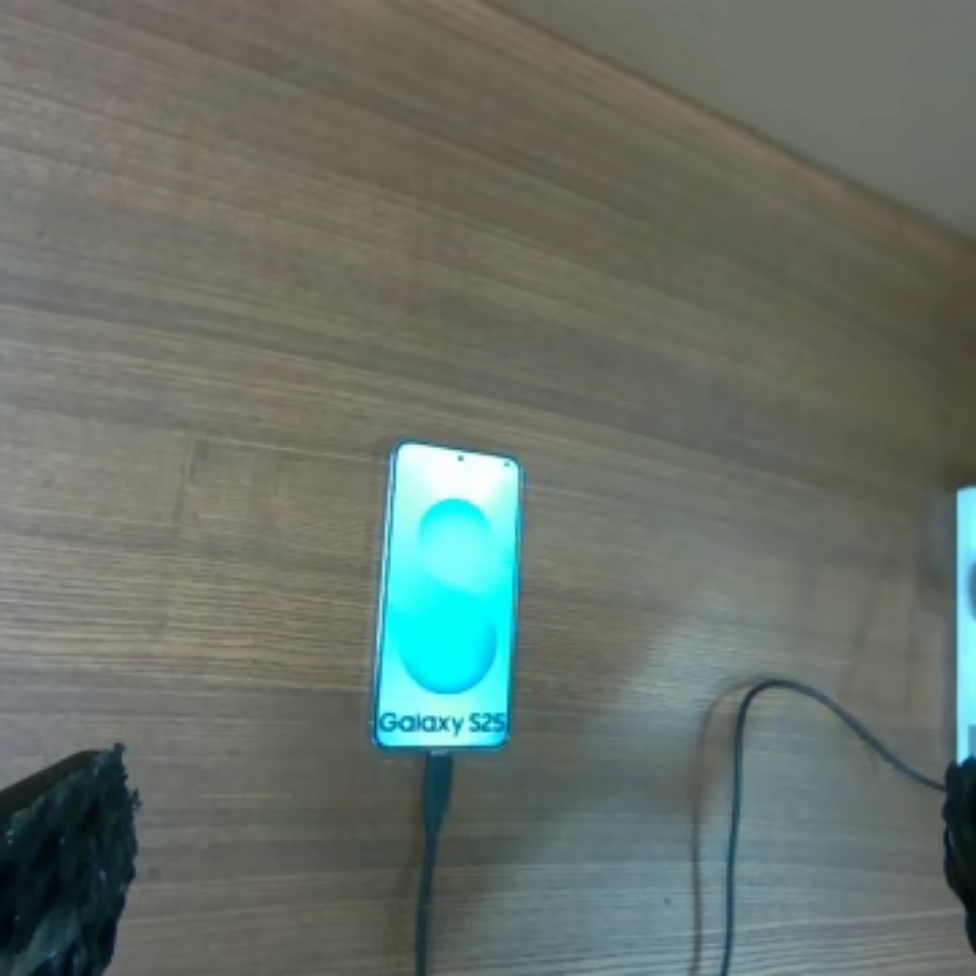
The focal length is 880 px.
[INFO] the phone lateral offset from jaws: Left 2.1 inches
[INFO] fingers to the phone forward along the approach axis: 12.1 inches
